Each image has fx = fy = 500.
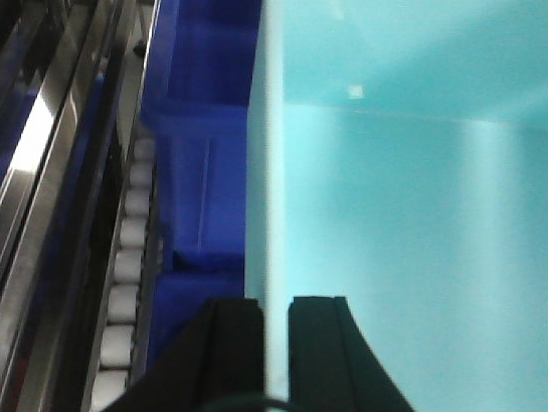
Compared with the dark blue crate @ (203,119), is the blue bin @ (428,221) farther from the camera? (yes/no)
No
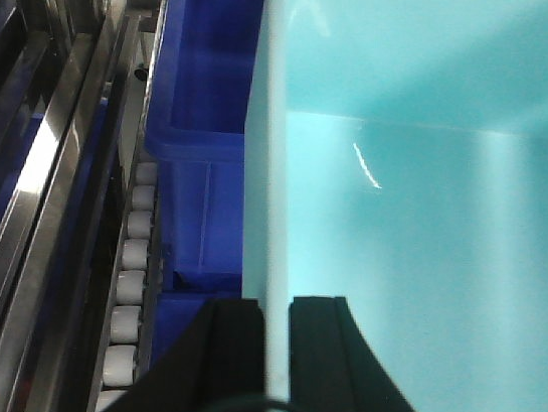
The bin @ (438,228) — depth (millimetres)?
229 mm
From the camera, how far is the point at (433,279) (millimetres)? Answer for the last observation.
221 mm
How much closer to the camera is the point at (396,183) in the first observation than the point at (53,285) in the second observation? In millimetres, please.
218 mm
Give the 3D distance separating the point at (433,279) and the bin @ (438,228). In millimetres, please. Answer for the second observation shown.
24 mm
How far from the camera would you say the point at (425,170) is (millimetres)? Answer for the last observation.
239 mm
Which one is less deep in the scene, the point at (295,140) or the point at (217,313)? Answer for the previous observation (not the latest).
The point at (217,313)
